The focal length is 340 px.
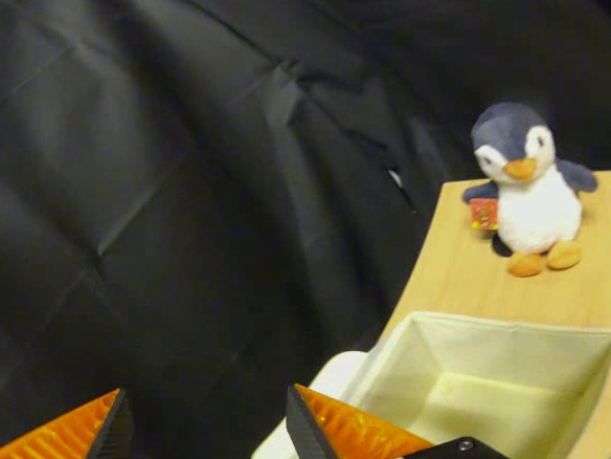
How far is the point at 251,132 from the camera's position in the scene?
28.26 inches

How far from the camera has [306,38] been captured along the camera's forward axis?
0.633 m

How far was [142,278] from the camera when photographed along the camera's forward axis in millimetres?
554

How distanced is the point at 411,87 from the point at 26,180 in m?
0.774

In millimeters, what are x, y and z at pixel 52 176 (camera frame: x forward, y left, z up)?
(475, 430, 118)

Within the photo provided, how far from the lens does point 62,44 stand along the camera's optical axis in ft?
1.638

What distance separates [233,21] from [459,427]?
35.34 inches

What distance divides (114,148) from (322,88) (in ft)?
1.542

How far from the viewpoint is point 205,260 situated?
25.16 inches

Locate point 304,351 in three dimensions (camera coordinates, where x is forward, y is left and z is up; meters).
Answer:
(0.771, -0.011, -0.327)

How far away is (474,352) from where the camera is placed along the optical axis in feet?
0.869

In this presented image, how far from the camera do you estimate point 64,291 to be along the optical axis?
461mm

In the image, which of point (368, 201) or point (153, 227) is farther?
point (368, 201)

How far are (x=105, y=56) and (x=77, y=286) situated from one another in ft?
1.823

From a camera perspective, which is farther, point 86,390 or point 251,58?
point 251,58

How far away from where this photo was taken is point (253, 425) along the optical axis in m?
0.664
